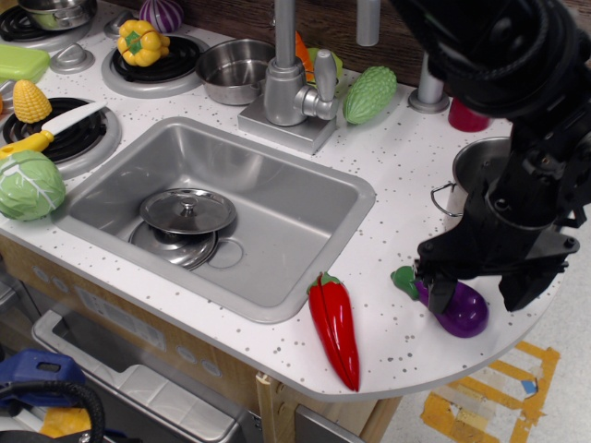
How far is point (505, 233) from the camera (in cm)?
32.4
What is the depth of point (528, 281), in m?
0.371
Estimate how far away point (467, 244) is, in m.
0.353
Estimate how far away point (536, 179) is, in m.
0.288
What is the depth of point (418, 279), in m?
0.368
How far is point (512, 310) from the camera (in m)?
0.397
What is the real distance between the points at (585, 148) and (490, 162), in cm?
8.7
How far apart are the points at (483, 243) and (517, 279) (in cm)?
6.3
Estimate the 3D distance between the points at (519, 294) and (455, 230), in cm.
7.2
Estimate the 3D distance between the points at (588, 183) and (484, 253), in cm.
7.8
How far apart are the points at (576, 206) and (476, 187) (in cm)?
6.5
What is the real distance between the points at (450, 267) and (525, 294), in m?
0.062
